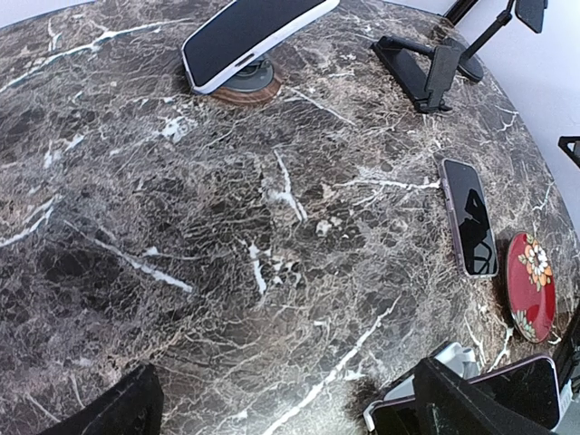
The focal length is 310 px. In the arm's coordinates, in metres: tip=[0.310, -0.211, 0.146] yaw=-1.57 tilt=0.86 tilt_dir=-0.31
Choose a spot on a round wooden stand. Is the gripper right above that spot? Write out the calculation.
Round wooden stand: pixel (249, 91)
Going straight down, the gripper lands at: (228, 358)
Gap right in the image ~ 0.005 m
Gap up in the image ~ 0.240 m
Image right, in the arm's axes = (cos(yaw), sin(yaw)) = (cos(-1.57), sin(-1.57)) = (0.001, -1.000)
Image up, in the arm's axes = (-sin(yaw), cos(yaw)) = (1.000, 0.001)
Move = gap right * image right + gap up * image up = 0.005 * (0.001, -1.000) + 0.240 * (1.000, 0.001) = (0.240, -0.005) m
New position = tip + move = (0.310, -0.211) + (0.240, -0.005) = (0.550, -0.216) m
Distance to move = sqrt(0.240**2 + (-0.005)**2) = 0.240 m
Lined up (within 0.02 m)? 0.240 >= 0.02, so no
